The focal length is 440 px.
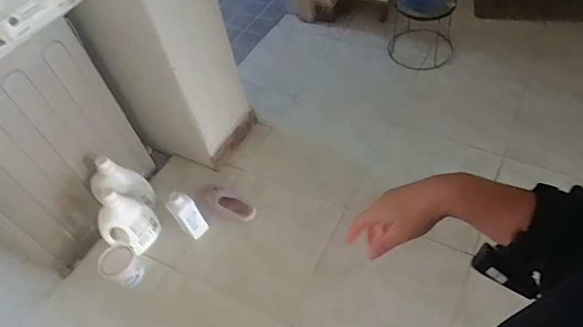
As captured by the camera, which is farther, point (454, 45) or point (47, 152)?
point (454, 45)

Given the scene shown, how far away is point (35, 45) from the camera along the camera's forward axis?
132.6 cm

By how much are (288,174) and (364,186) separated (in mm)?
334

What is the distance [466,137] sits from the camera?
1830mm

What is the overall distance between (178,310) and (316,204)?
0.62 m

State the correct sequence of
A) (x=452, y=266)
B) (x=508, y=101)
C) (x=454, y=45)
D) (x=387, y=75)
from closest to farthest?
(x=452, y=266) → (x=508, y=101) → (x=454, y=45) → (x=387, y=75)

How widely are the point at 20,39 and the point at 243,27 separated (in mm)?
1466

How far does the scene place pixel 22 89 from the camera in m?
1.36

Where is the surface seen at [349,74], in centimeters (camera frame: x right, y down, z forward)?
(31.5, -48.2, 236.6)

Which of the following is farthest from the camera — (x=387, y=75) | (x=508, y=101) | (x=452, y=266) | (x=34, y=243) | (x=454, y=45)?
(x=387, y=75)

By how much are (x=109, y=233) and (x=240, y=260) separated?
0.47m

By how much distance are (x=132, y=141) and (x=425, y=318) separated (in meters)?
1.29

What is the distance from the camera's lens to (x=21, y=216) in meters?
1.53

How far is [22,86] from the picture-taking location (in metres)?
1.36

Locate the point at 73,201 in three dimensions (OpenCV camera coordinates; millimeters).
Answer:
(-802, 138, 1683)

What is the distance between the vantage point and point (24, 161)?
146.0 cm

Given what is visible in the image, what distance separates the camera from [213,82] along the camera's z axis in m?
1.67

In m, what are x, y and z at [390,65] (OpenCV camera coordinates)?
(0.503, -0.499, 2.207)

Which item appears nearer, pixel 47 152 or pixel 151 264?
pixel 47 152

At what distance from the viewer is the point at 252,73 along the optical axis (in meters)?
2.17

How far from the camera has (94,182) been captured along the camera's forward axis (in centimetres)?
167.0

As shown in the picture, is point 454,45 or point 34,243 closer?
point 34,243

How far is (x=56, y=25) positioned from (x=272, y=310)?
3.745ft
